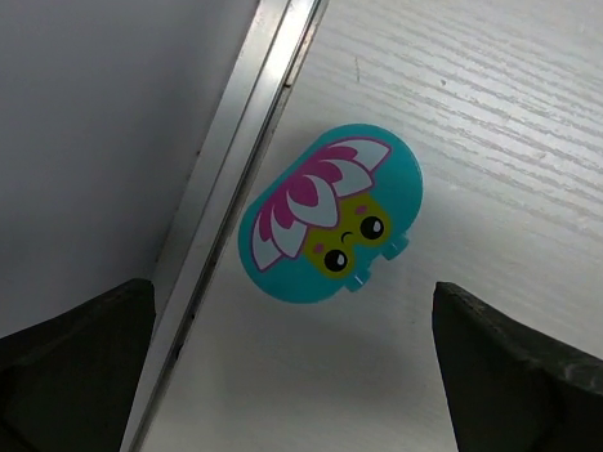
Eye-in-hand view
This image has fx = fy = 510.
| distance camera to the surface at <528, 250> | 6.9 in |
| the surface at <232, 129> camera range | 7.6 in |
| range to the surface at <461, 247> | 7.1 in |
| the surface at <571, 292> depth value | 6.9 in |
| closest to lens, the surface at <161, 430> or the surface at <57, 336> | The surface at <57, 336> |
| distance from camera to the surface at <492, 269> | 7.1 in |
